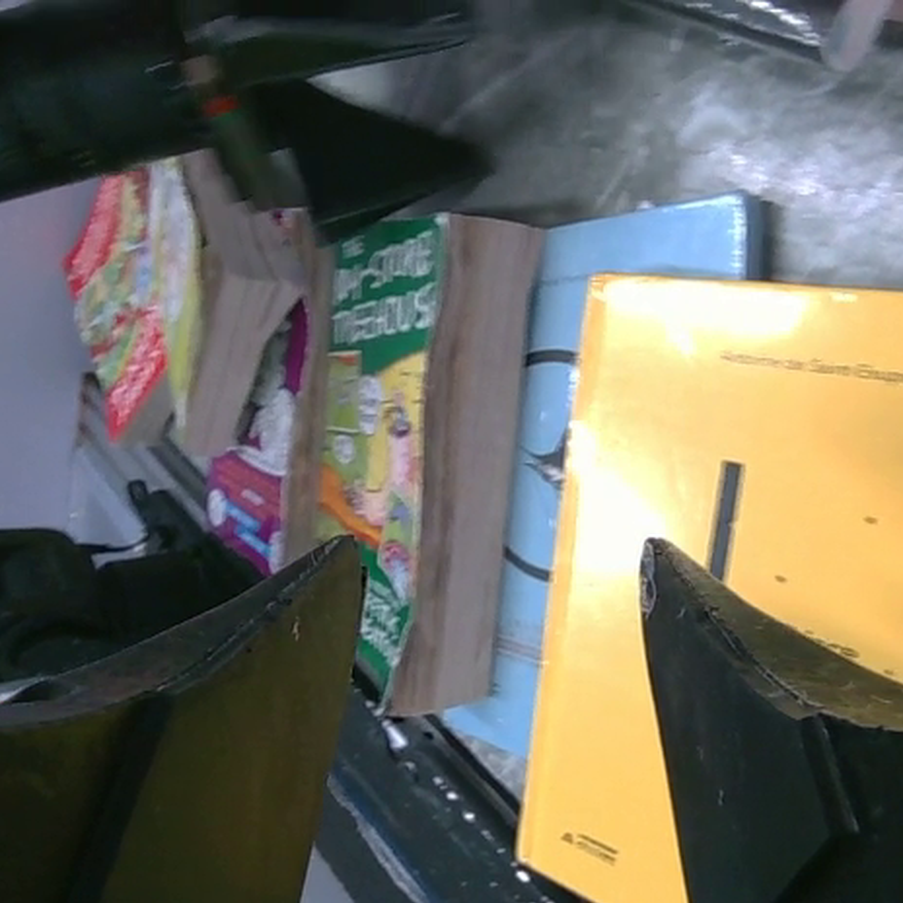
Operator: State whether the light blue book seen at [656, 246] lies to the right or left of the green Treehouse book seen at [384, 390] as seen in the image.
Robot: Right
Operator: Using the light blue book seen at [656, 246] as the origin, is the green Treehouse book seen at [384, 390] up or down along the image's vertical axis?
Robot: Down
